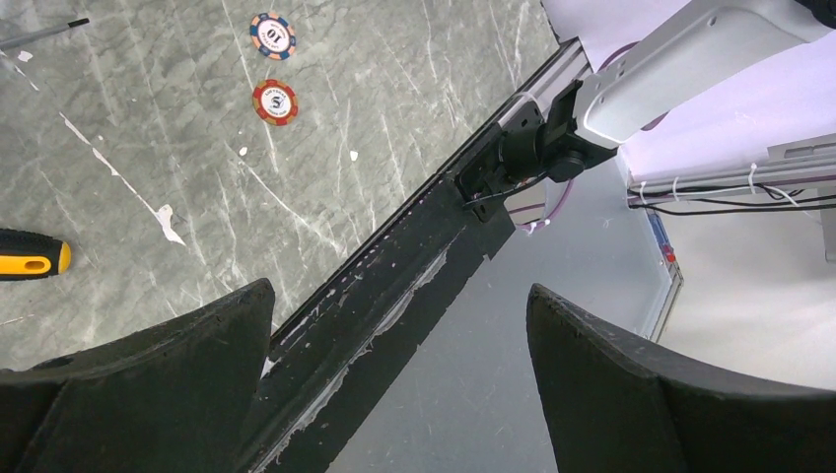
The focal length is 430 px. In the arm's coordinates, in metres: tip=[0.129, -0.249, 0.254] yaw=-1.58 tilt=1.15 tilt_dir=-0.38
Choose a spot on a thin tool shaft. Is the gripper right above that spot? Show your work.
Thin tool shaft: pixel (27, 38)
Spot straight below the gripper: (214, 288)
Gap right in the picture ≈ -0.125 m
Gap up in the picture ≈ 0.158 m
Picture right, in the arm's axes = (cos(yaw), sin(yaw)) = (cos(-1.58), sin(-1.58)) = (-0.009, -1.000)
Picture up, in the arm's axes = (-sin(yaw), cos(yaw)) = (1.000, -0.009)
Move = gap right × picture right + gap up × picture up = -0.125 × (-0.009, -1.000) + 0.158 × (1.000, -0.009) = (0.159, 0.124) m
Target = tip + move = (0.129, -0.249) + (0.159, 0.124) = (0.288, -0.125) m
Distance to move = √(0.159² + 0.124²) = 0.202 m
Lined up (within 0.02 m)? 0.202 ≥ 0.02, so no
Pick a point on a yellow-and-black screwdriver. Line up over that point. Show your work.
Yellow-and-black screwdriver: pixel (35, 255)
Spot straight below the gripper: (214, 288)
Gap right in the picture ≈ -0.107 m
Gap up in the picture ≈ 0.017 m
Picture right, in the arm's axes = (cos(yaw), sin(yaw)) = (cos(-1.58), sin(-1.58)) = (-0.009, -1.000)
Picture up, in the arm's axes = (-sin(yaw), cos(yaw)) = (1.000, -0.009)
Move = gap right × picture right + gap up × picture up = -0.107 × (-0.009, -1.000) + 0.017 × (1.000, -0.009) = (0.018, 0.107) m
Target = tip + move = (0.129, -0.249) + (0.018, 0.107) = (0.147, -0.142) m
Distance to move = √(0.018² + 0.107²) = 0.109 m
Lined up before moving (within 0.02 m)? 0.109 ≥ 0.02, so no
